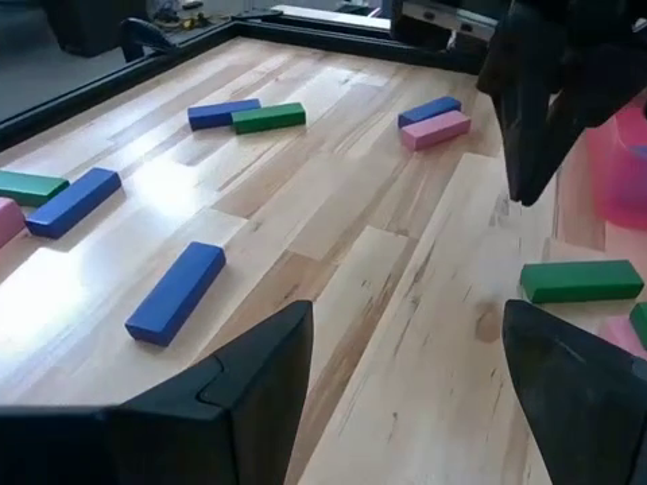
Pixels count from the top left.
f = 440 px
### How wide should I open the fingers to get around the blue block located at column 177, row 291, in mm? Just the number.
28

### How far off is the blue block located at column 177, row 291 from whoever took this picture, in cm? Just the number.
27.1

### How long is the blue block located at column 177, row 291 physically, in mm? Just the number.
76

